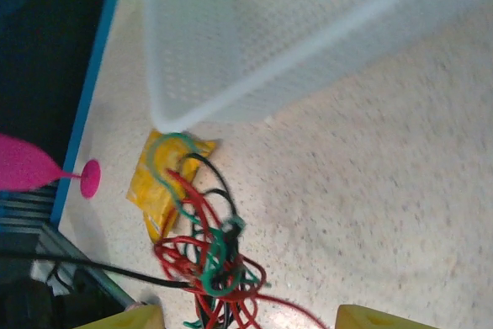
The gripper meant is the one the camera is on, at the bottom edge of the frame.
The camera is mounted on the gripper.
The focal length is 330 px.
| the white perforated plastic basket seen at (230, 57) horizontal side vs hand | Left. |
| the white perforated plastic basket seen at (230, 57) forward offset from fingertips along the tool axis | 35 cm. |
